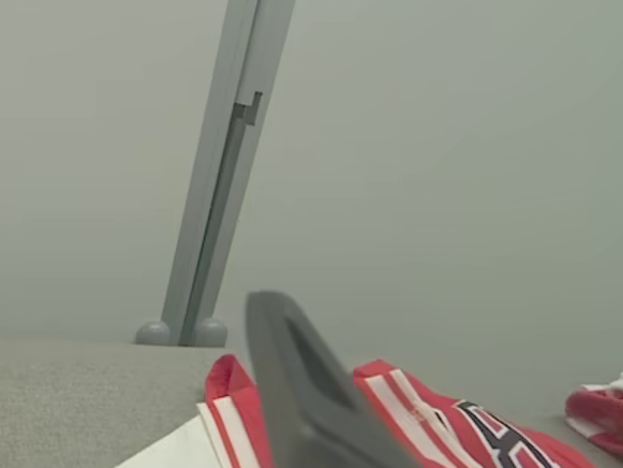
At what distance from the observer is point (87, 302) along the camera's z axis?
2.412ft

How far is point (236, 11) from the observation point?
27.14 inches

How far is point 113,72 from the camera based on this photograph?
0.653m

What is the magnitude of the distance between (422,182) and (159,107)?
1.081 feet

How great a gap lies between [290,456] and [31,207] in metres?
0.639

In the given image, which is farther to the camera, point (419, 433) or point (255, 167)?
point (255, 167)

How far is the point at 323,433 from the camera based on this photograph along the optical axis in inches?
3.20

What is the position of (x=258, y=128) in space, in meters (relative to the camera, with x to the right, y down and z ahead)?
(-0.053, -0.107, 0.754)

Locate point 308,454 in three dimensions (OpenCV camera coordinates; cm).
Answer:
(-0.1, 2.4, 8.1)

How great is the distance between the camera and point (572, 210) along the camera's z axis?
987mm

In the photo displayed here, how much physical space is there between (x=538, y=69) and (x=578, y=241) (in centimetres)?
24.7

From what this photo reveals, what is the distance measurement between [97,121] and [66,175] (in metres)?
0.061

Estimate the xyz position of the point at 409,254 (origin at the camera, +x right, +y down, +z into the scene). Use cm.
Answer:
(10.9, 2.5, 90.9)

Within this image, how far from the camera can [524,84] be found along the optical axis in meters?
0.878

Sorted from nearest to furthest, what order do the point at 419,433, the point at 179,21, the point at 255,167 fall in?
the point at 419,433 < the point at 179,21 < the point at 255,167

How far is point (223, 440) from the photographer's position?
1.019ft

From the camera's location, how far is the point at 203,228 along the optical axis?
2.513 feet

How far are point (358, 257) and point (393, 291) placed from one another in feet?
0.240

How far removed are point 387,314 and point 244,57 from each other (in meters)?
0.378

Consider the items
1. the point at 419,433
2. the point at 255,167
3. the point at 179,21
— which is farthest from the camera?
the point at 255,167

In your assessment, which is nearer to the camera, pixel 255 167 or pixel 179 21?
pixel 179 21

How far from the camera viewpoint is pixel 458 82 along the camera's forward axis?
2.756ft
